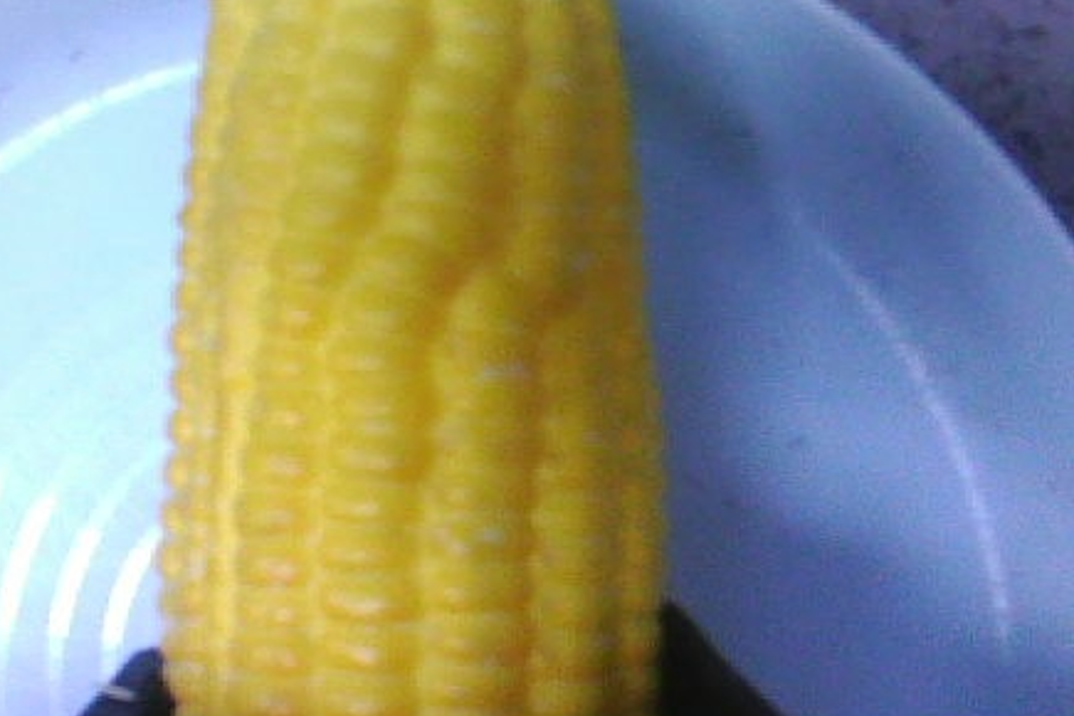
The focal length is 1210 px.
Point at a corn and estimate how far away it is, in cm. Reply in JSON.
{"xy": [413, 546], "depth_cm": 9.6}
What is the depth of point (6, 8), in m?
0.141
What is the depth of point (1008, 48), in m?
0.145
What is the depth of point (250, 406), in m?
0.101
